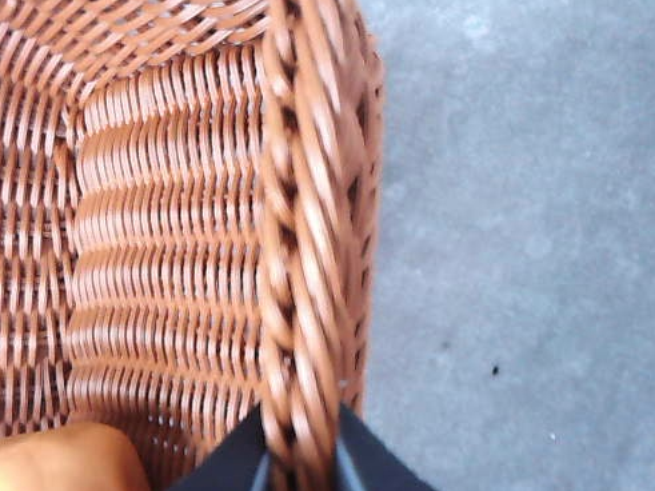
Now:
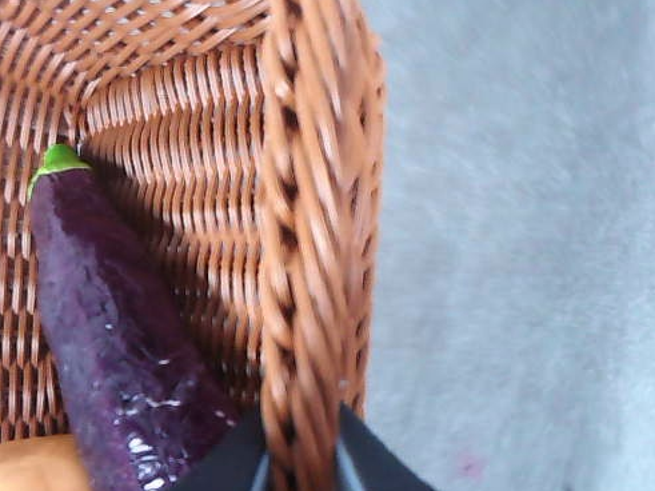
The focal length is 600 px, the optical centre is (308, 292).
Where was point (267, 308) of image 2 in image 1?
moved
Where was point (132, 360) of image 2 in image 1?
moved
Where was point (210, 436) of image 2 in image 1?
moved
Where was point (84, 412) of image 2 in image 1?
moved
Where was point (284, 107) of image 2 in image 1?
moved
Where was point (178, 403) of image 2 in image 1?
moved
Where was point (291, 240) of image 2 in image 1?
moved
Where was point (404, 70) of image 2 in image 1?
out of view
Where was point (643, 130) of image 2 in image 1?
out of view
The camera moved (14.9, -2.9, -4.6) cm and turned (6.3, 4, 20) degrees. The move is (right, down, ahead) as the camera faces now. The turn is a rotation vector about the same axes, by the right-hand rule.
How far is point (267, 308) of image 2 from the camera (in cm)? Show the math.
Same point in image 1: it moved, so can't triangulate
Estimated depth ≈ 10.3 cm
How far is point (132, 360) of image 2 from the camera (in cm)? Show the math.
Same point in image 1: it moved, so can't triangulate
Estimated depth ≈ 16.2 cm
